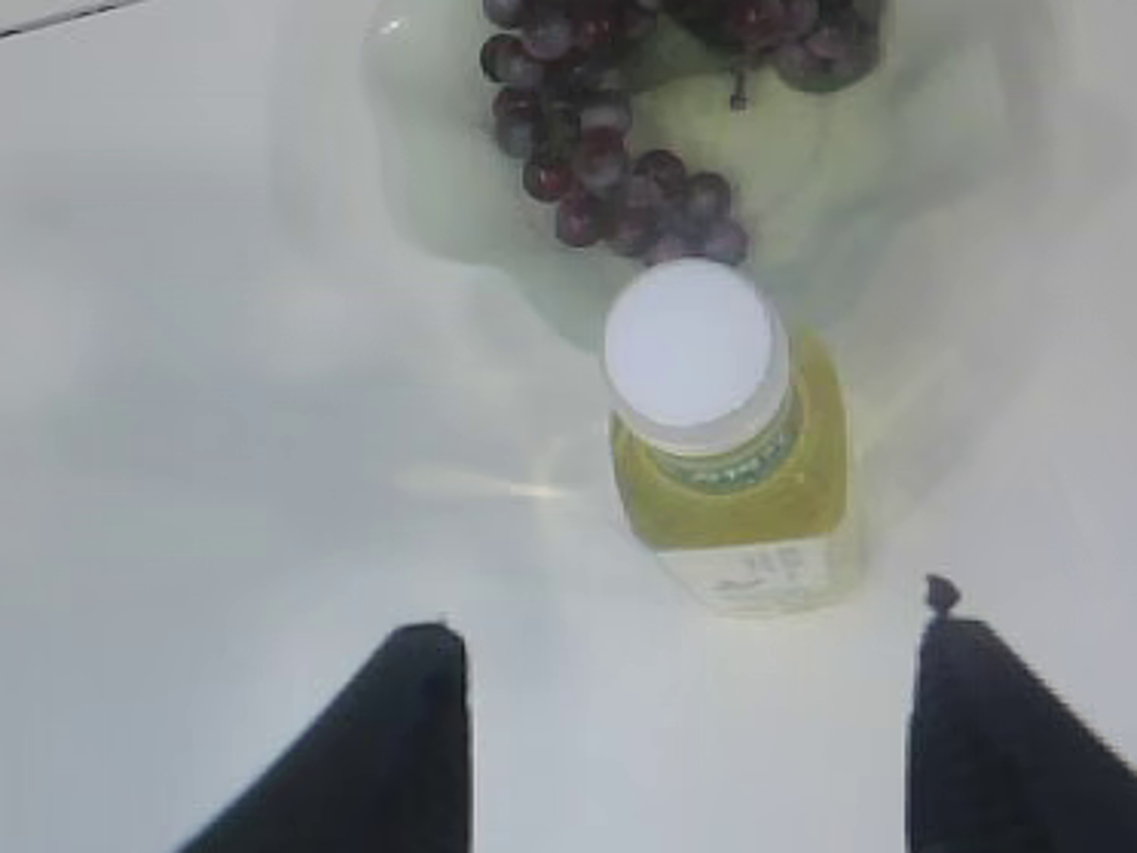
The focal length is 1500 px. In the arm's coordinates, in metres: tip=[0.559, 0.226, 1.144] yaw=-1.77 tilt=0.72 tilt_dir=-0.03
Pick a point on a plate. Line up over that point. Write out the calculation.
Plate: at (447, 111)
Where the gripper would land: (846, 835)
Error right in the image: about -0.134 m
Error up in the image: about 0.246 m
Image right, in the arm's axes = (cos(yaw), sin(yaw)) = (cos(-1.77), sin(-1.77)) = (-0.198, -0.980)
Image up, in the arm's axes = (-sin(yaw), cos(yaw)) = (0.980, -0.198)
Move = error right * image right + error up * image up = -0.134 * (-0.198, -0.980) + 0.246 * (0.980, -0.198) = (0.268, 0.083) m
Target = tip + move = (0.559, 0.226) + (0.268, 0.083) = (0.827, 0.309) m
Length of the move = sqrt(0.268^2 + 0.083^2) = 0.281 m
Lined up already (within 0.02 m)? 0.281 >= 0.02, so no
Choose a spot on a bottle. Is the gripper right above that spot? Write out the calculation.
Bottle: at (725, 454)
Where the gripper would land: (846, 835)
Error right in the image: about -0.019 m
Error up in the image: about 0.077 m
Image right, in the arm's axes = (cos(yaw), sin(yaw)) = (cos(-1.77), sin(-1.77)) = (-0.198, -0.980)
Image up, in the arm's axes = (-sin(yaw), cos(yaw)) = (0.980, -0.198)
Move = error right * image right + error up * image up = -0.019 * (-0.198, -0.980) + 0.077 * (0.980, -0.198) = (0.079, 0.003) m
Target = tip + move = (0.559, 0.226) + (0.079, 0.003) = (0.638, 0.229) m
Length of the move = sqrt(0.079^2 + 0.003^2) = 0.079 m
Lined up (within 0.02 m)? 0.079 >= 0.02, so no
